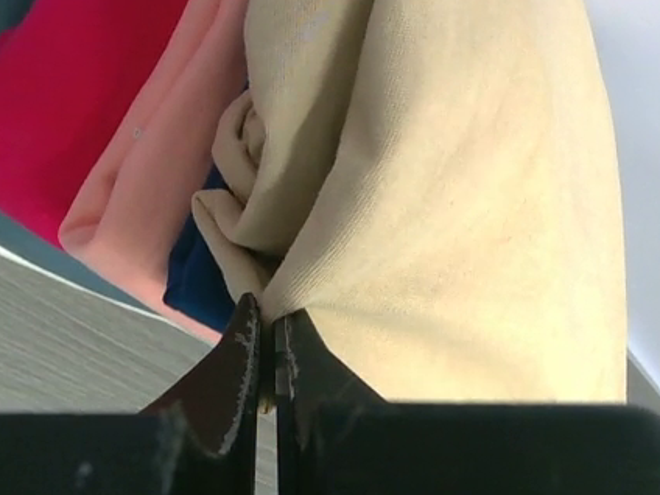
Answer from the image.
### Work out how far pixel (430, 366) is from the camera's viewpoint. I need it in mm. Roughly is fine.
approx. 174 millimetres

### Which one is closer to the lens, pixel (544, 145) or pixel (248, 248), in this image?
pixel (248, 248)

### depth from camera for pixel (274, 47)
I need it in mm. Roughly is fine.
approx. 149 millimetres

